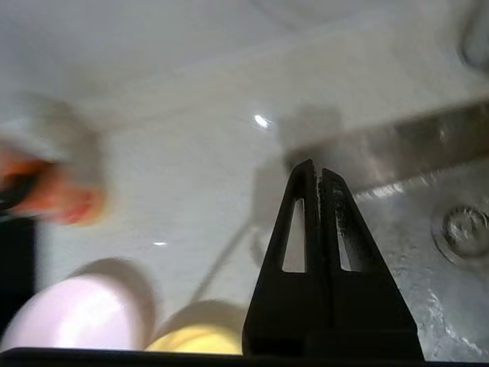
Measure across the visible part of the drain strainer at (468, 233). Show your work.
Actual span ≈ 9.6 cm
Endpoints: (467, 267), (469, 205)
Apparent span = √((469 - 467)² + (267 - 205)²) = 62 px
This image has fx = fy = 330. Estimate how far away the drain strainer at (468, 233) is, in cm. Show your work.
Distance = focal length × actual span / apparent span = 330 × 9.6 / 62 = 51.1 cm
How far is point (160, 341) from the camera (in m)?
0.311
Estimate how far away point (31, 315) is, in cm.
32.2
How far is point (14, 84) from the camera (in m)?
0.392
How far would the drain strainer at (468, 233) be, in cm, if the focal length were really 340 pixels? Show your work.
Distance = focal length × actual span / apparent span = 340 × 9.6 / 62 = 52.6 cm
